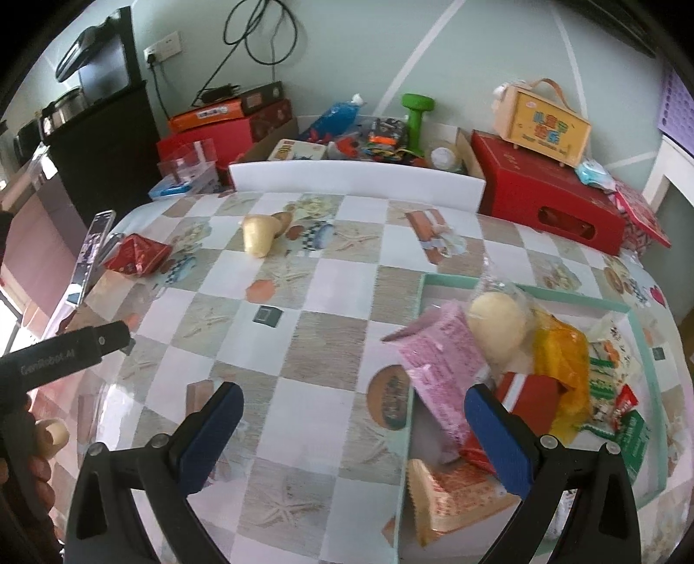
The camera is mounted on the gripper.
Query: How far is it from the surface at 420,355 over to the surface at 505,156, in centimetres? Number only.
Result: 45.7
Query: Distance from camera to the surface at 457,251: does it exceed 60 cm? True or false?
Result: false
Query: In terms of depth, which comes first from the camera: the surface at 383,370 or the surface at 505,156?
Result: surface at 383,370
